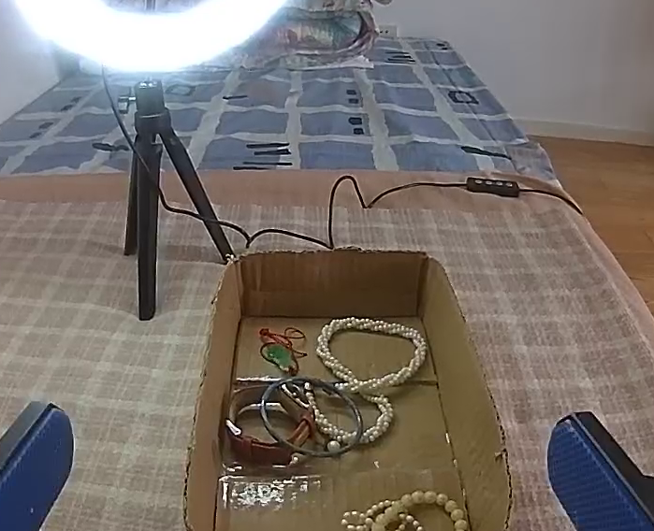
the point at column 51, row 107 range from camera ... 106.7cm.
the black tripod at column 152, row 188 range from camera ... 48.0cm.
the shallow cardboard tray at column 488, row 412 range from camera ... 33.2cm.
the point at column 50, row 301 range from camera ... 50.4cm.
